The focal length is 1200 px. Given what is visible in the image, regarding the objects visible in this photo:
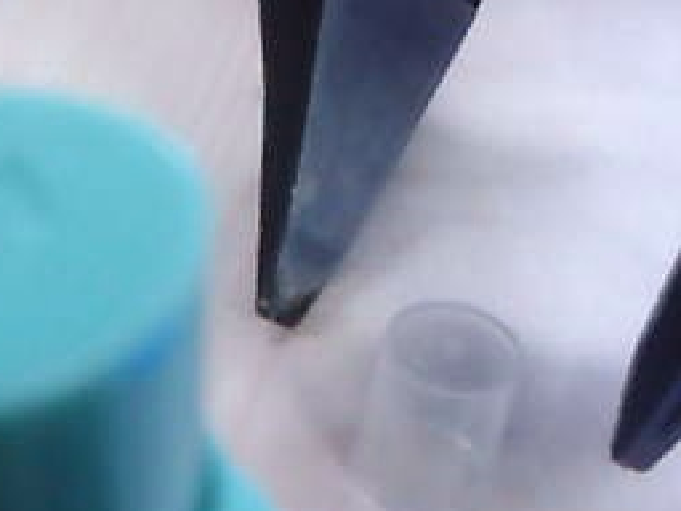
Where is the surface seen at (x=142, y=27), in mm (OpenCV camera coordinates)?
(-45, -52, 273)

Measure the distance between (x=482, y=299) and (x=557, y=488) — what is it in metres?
0.042

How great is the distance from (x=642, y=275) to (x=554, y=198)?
25mm

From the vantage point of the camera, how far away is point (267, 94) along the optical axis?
0.200 metres

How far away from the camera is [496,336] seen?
19.0 cm

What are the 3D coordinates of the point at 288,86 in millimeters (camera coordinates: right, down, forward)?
(-9, -28, 199)

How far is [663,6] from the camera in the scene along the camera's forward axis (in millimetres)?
309

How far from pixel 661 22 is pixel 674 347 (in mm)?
157

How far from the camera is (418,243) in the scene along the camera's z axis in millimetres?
225

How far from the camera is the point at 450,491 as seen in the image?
17.5cm

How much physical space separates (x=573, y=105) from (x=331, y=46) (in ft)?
0.282

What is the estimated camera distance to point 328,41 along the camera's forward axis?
7.88 inches

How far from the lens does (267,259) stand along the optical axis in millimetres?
200

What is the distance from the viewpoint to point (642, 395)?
167mm

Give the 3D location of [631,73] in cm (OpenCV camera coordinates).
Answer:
(6.5, -4.1, 28.3)

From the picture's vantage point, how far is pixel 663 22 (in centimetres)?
30.3
